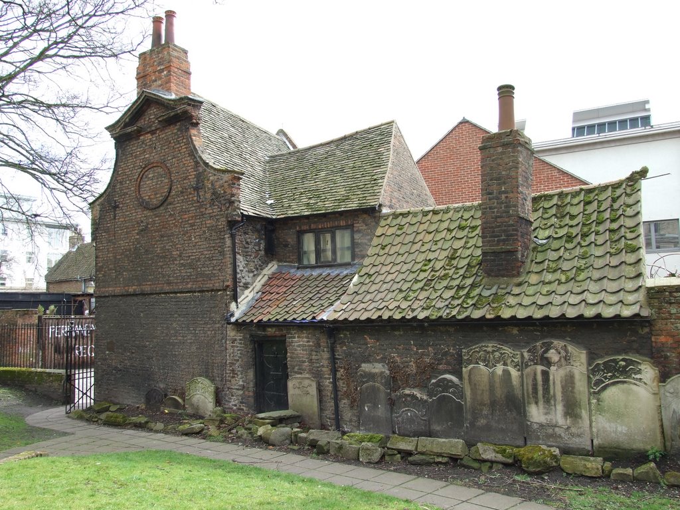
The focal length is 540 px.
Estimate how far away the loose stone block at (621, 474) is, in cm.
750.0
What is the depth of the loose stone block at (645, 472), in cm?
735.2
